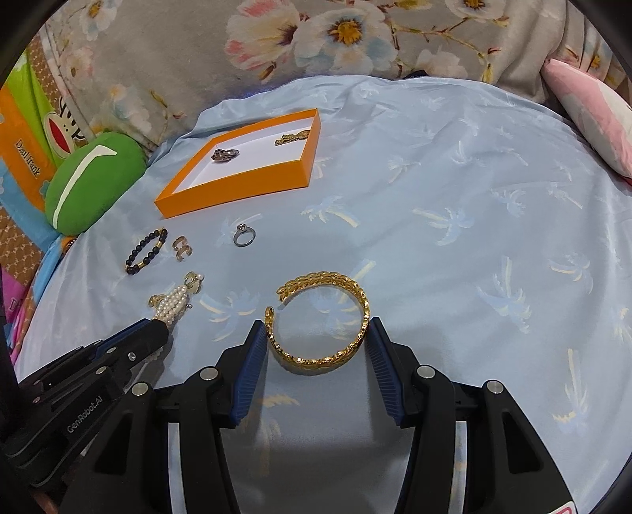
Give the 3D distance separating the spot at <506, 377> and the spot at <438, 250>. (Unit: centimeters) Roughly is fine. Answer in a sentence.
The spot at <506, 377> and the spot at <438, 250> sit about 9 centimeters from each other.
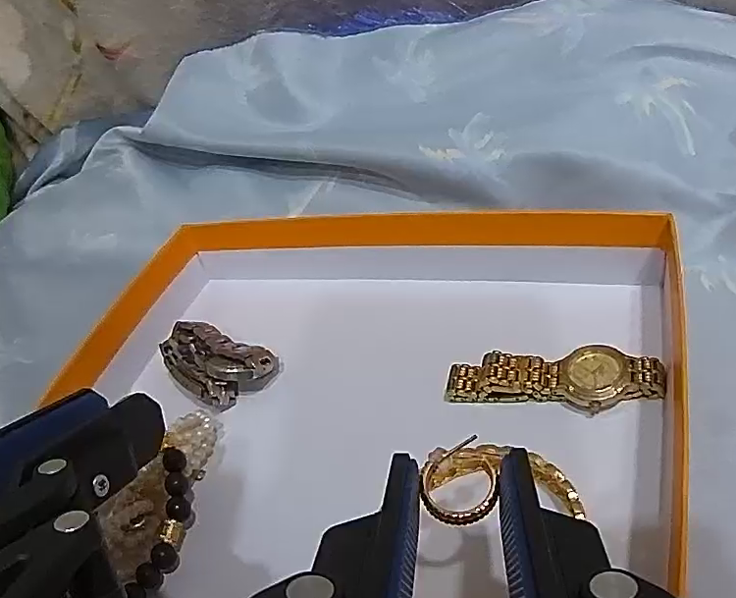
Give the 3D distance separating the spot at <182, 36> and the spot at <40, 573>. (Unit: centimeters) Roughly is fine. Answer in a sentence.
The spot at <182, 36> and the spot at <40, 573> sit about 39 centimeters from each other.
